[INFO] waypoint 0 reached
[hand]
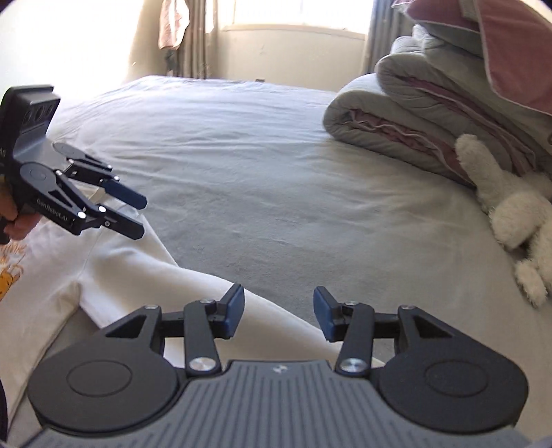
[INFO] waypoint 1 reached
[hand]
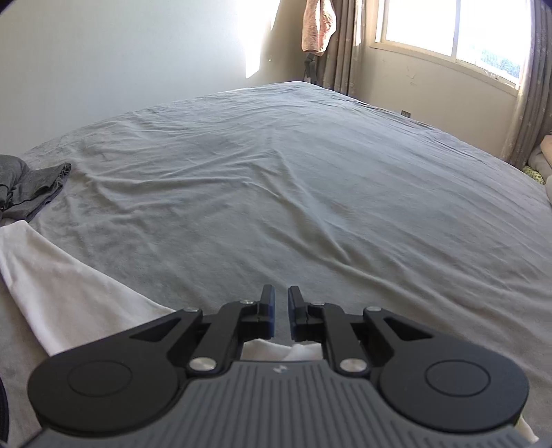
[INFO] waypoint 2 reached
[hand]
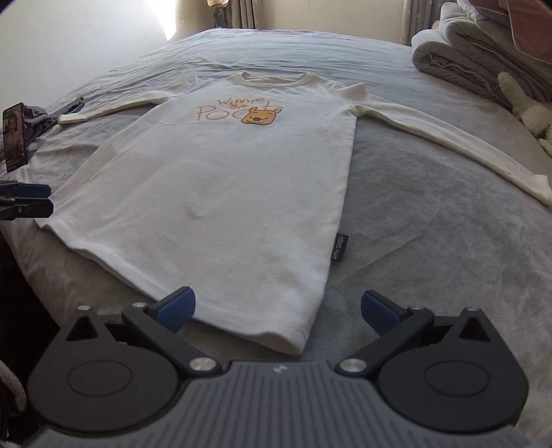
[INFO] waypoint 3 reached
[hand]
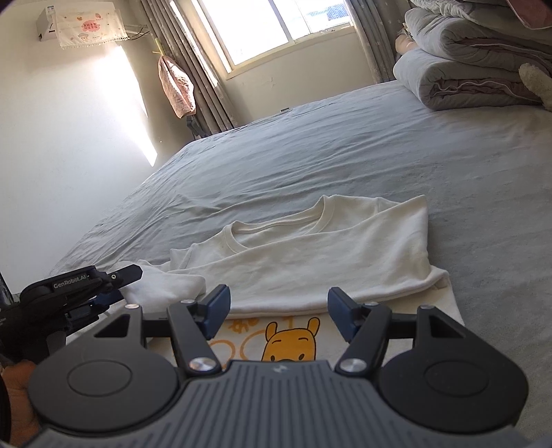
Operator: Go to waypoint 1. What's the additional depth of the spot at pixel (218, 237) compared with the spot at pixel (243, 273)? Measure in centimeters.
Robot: 3.8 cm
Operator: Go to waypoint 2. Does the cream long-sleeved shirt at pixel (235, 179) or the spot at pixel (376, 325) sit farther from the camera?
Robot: The cream long-sleeved shirt at pixel (235, 179)
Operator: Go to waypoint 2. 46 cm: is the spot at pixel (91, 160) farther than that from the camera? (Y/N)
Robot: N
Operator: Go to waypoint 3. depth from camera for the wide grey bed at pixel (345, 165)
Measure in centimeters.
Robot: 43.0 cm
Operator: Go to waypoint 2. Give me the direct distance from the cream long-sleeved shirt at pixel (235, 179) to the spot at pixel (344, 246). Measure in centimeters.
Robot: 12.4 cm
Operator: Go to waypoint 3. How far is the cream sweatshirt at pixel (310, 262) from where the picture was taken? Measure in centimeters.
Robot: 26.2 cm
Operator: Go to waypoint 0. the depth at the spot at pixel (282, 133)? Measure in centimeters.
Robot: 53.5 cm
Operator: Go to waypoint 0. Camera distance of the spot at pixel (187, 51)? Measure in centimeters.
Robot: 195.1 cm
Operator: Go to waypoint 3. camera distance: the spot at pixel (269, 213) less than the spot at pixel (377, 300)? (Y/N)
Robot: N
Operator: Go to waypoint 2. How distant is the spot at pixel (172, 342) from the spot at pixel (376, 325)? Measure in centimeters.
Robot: 9.0 cm
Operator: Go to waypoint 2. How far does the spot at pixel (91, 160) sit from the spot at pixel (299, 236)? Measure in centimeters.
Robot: 32.8 cm
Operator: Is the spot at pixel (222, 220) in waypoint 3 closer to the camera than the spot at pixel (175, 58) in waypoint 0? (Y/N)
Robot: Y
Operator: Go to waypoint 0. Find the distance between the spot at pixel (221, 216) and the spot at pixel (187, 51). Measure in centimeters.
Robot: 252.9 cm
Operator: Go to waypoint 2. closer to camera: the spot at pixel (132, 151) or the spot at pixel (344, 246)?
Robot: The spot at pixel (344, 246)
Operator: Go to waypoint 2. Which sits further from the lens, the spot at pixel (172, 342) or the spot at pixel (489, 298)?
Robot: The spot at pixel (489, 298)
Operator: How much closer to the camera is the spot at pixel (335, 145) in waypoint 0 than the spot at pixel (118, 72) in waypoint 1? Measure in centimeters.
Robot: 52.7 cm
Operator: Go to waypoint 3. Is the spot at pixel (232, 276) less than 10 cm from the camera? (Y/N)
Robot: N
